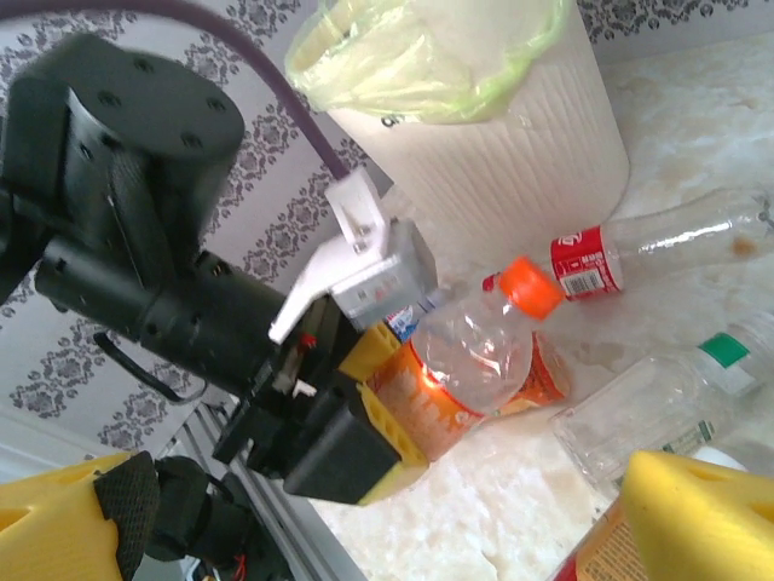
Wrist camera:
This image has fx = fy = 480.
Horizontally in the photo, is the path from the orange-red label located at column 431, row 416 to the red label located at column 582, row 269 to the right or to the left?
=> right
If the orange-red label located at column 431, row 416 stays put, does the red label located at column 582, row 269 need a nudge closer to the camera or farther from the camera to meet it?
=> closer
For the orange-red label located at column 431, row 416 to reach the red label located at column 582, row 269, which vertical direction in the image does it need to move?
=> up
